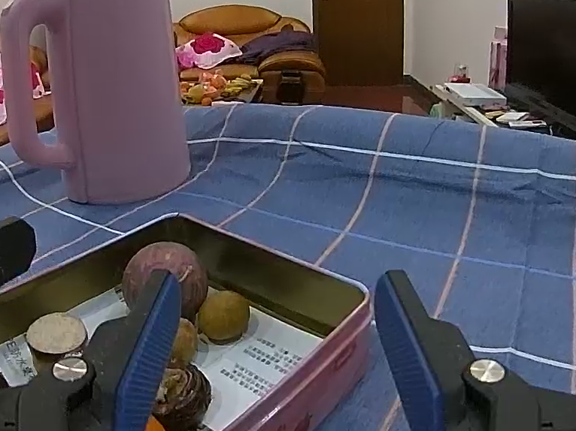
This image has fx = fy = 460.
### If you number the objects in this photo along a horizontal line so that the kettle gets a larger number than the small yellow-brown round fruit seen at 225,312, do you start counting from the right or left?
right

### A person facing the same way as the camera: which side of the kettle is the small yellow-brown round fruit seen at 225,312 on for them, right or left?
right

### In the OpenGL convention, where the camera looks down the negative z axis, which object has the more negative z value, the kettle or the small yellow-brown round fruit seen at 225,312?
the kettle

